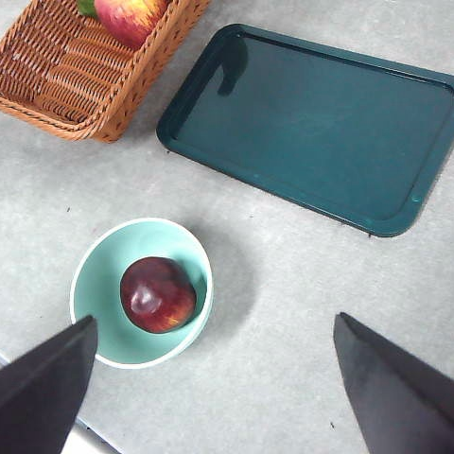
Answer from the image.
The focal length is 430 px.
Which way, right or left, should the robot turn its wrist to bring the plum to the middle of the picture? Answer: left
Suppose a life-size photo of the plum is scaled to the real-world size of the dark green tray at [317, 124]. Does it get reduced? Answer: no
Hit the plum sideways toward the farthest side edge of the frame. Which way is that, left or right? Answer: right
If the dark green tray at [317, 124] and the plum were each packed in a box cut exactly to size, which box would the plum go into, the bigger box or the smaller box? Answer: the smaller box
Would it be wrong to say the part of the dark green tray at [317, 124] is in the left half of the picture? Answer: yes
